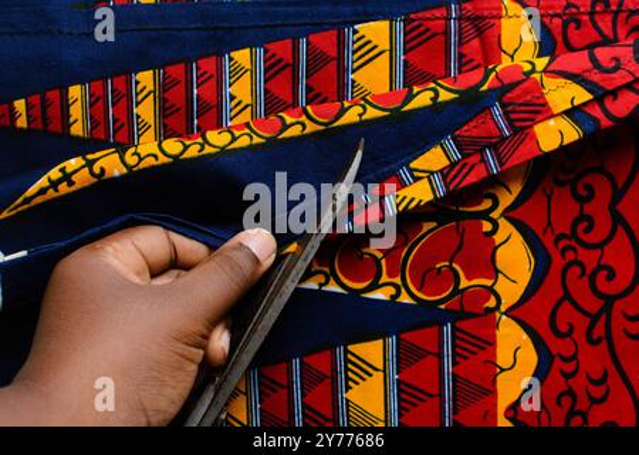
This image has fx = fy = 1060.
1. how far away is the scissors seen at x=267, y=307 from the camera in this shot
About 46.9 cm.
